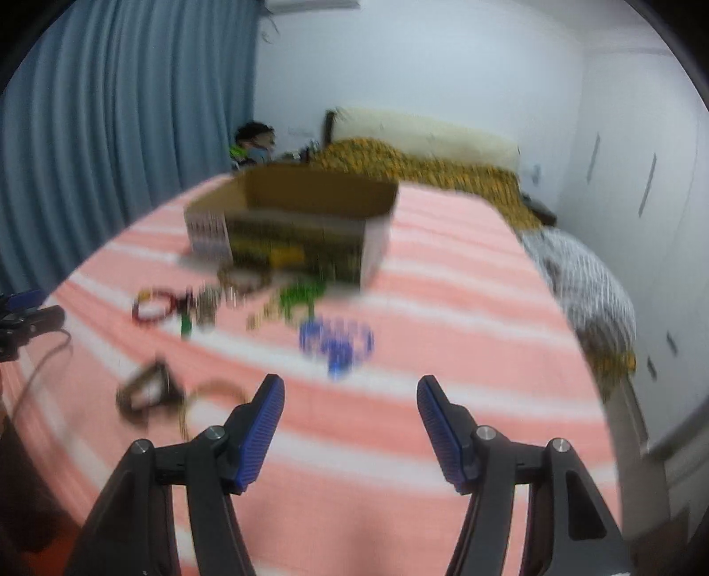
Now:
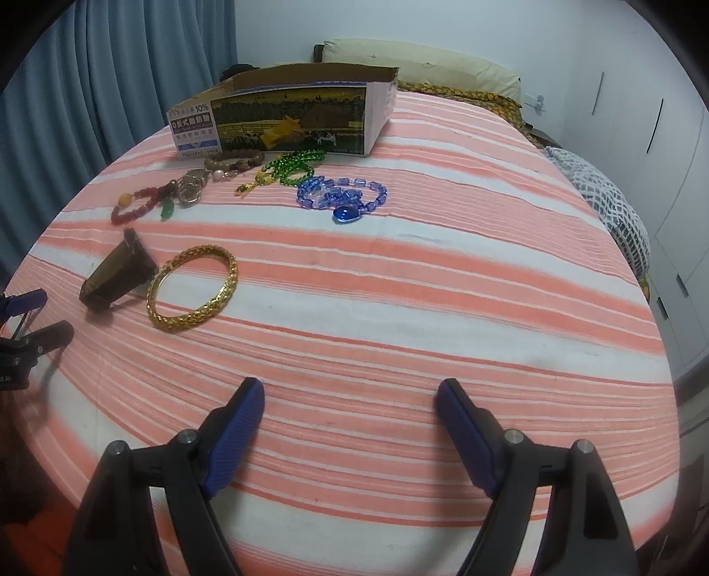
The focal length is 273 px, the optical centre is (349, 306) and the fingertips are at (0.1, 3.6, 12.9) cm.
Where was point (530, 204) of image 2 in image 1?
[501, 338]
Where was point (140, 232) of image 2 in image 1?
[163, 349]
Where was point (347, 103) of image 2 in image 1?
[346, 244]
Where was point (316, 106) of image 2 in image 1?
[319, 241]
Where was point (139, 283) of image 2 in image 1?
[169, 403]
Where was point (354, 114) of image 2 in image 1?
[352, 253]
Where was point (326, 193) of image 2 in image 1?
[323, 343]
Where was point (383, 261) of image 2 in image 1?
[365, 411]
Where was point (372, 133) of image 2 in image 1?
[368, 265]
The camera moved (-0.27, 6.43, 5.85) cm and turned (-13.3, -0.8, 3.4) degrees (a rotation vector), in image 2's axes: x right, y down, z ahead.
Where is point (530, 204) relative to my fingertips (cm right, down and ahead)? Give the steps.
Match in image 1: (501, 338)
Lens distortion: too large to triangulate
Depth by eye ≈ 22.2 cm
Right of the camera ≈ 18.8 cm
Down from the camera ≈ -10.5 cm
Offset = (right, down, depth) − fingertips = (18.8, -10.5, 22.2) − (0.1, 3.6, 12.9) = (18.7, -14.1, 9.3) cm
Between the fingers? no
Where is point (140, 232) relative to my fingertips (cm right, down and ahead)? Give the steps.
Match in image 1: (163, 349)
Lens distortion: too large to triangulate
Depth by eye ≈ 19.4 cm
Right of the camera ≈ -19.7 cm
Down from the camera ≈ -6.9 cm
Offset = (right, down, depth) − fingertips = (-19.7, -6.9, 19.4) − (0.1, 3.6, 12.9) = (-19.8, -10.5, 6.5) cm
Between the fingers? no
